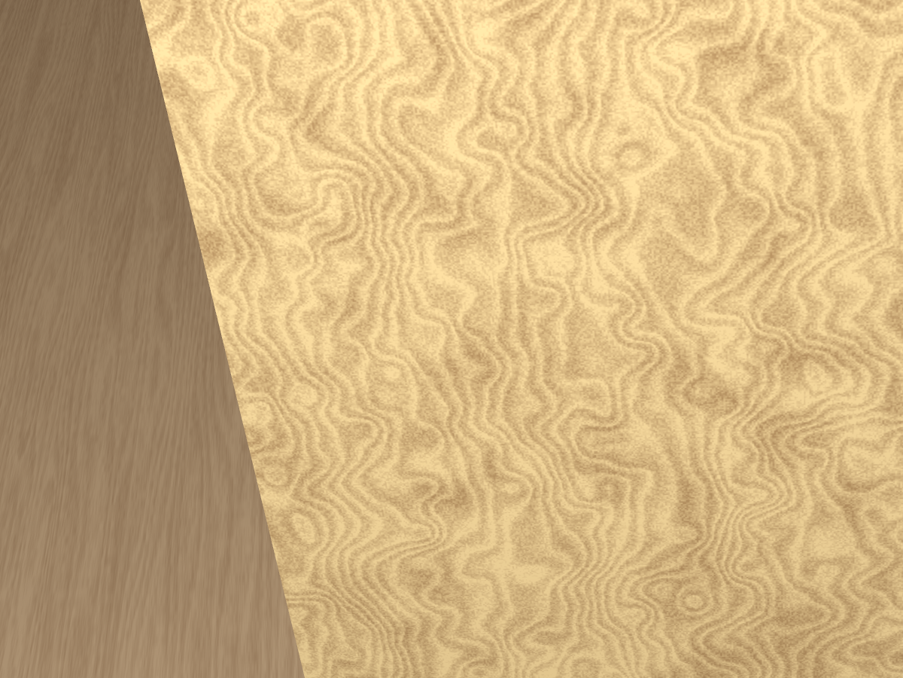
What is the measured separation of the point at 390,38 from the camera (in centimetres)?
29.0

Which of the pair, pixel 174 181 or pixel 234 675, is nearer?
pixel 234 675

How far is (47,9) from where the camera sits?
1.392m

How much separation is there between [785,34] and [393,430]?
0.375 feet

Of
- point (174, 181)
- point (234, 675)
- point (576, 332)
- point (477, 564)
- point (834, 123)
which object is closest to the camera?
point (834, 123)

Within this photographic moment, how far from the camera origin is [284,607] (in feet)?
2.538

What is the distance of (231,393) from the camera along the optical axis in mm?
916

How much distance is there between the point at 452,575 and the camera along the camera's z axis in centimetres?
36.3

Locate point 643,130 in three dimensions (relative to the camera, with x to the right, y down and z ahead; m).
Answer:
(0.034, -0.037, 0.295)

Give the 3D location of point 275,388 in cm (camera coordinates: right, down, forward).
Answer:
(-3.6, 1.0, 33.8)

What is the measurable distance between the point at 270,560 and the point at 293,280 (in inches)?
19.56

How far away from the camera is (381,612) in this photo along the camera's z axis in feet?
1.220

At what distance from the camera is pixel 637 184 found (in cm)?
30.2

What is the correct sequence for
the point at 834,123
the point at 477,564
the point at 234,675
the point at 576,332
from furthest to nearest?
the point at 234,675, the point at 477,564, the point at 576,332, the point at 834,123

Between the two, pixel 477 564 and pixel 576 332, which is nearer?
pixel 576 332

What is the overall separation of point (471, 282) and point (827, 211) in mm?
67

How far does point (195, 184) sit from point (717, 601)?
144mm

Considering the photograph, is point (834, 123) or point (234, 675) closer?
point (834, 123)

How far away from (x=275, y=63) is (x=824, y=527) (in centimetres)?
14.7

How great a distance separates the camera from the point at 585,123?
0.296 meters

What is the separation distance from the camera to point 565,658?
0.375 meters

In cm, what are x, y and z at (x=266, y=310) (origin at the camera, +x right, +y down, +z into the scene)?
(-3.6, -0.6, 32.7)

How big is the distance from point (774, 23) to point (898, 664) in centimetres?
15.6
